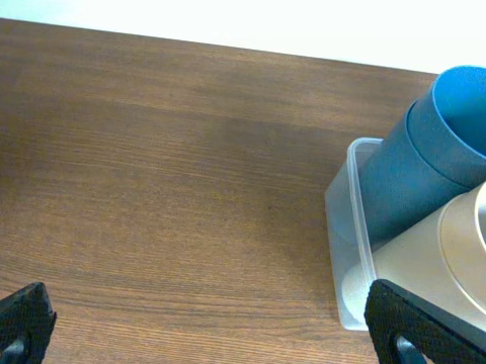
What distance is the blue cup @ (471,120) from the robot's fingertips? The separation between the fingertips and the blue cup @ (471,120) measures 28.2 centimeters.
